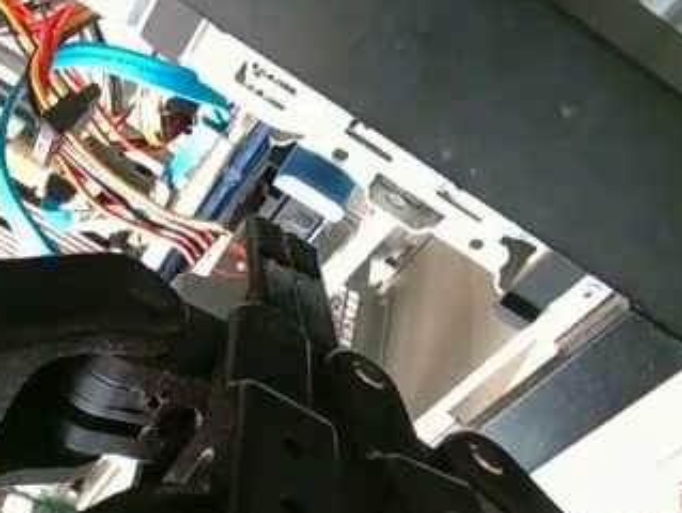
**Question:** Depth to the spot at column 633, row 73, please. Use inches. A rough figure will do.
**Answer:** Close to 6 inches.

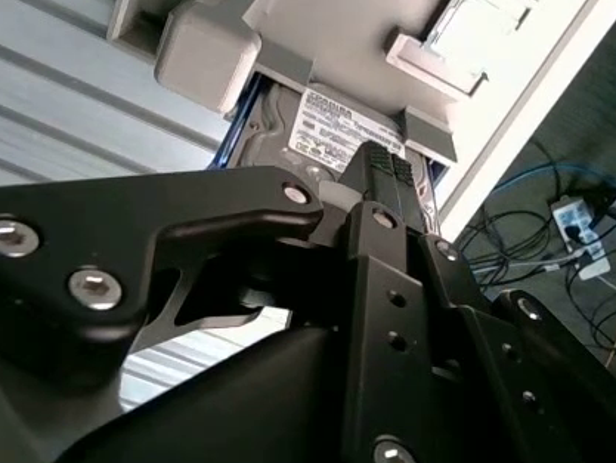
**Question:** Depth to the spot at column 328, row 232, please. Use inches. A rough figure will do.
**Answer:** Close to 5 inches.

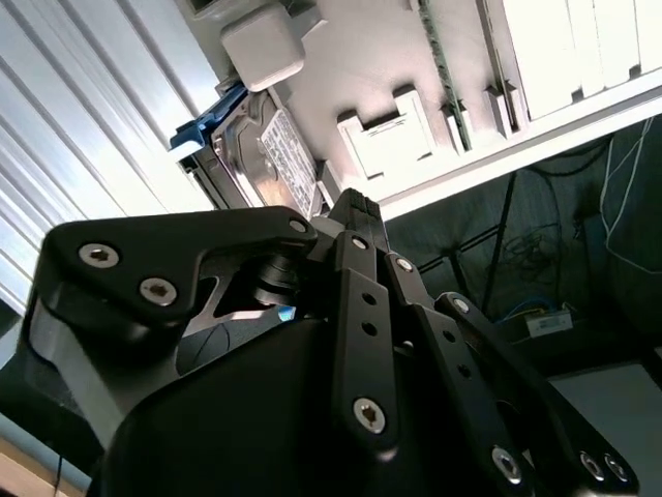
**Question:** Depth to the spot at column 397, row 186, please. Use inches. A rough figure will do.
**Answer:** Close to 14 inches.

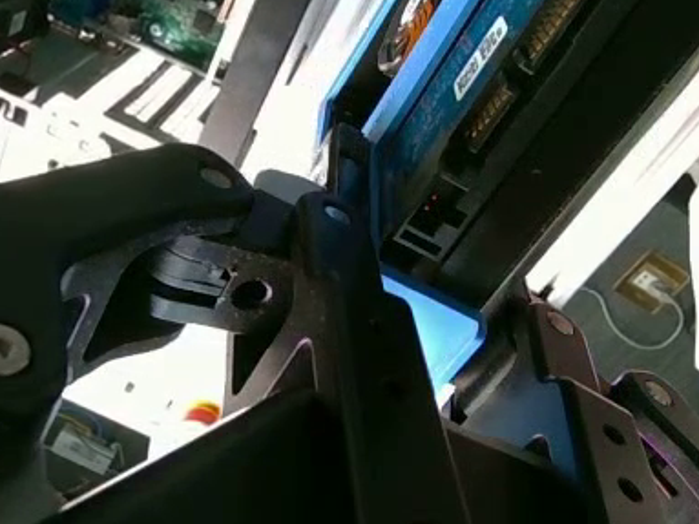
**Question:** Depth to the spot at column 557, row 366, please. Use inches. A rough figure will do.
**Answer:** Close to 5 inches.

